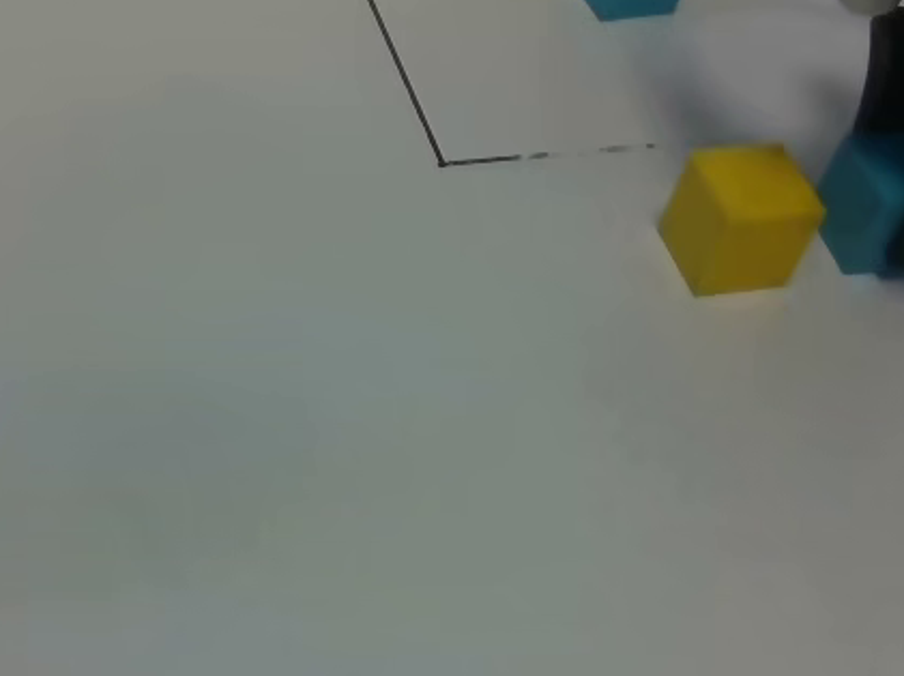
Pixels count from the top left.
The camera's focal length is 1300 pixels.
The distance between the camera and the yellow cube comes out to 480 mm.
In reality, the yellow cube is 61 mm wide.
